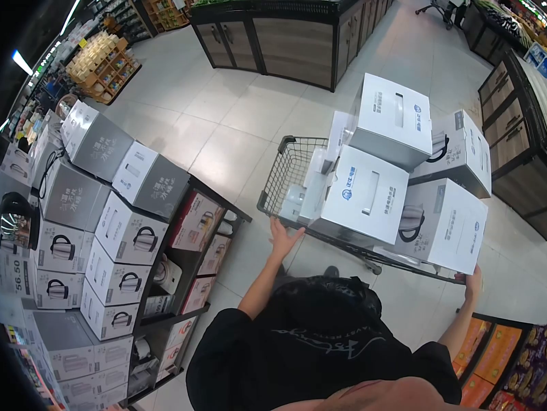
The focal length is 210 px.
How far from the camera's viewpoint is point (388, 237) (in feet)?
1.342

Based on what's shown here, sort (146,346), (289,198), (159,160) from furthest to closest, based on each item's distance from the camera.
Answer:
1. (146,346)
2. (289,198)
3. (159,160)

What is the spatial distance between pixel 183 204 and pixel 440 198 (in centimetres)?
86.8

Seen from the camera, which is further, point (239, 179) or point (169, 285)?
point (239, 179)

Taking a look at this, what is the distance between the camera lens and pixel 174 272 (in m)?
1.088

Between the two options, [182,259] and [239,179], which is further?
[239,179]

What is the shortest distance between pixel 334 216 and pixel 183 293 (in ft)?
3.530

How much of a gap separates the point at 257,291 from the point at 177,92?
288.3cm

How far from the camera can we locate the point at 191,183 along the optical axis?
80.7cm

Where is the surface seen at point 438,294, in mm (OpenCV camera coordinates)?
(1251, 699, 1144)

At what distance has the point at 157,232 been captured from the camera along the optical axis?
0.702 meters

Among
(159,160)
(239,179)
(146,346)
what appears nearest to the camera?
(159,160)

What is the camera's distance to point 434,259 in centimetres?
32.6

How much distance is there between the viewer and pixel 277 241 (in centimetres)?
63.9

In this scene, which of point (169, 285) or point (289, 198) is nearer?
point (289, 198)

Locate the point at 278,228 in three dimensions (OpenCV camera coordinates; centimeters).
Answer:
(1.4, 7.1, 67.0)

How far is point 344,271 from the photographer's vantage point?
1416mm

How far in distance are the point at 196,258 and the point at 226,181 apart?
856 millimetres

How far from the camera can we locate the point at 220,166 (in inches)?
73.58

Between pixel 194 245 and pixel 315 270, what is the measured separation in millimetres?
818

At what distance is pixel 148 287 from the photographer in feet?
2.559

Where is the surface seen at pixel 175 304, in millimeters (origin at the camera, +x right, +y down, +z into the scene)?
(-611, 583, 1072)

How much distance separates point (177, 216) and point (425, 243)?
858mm
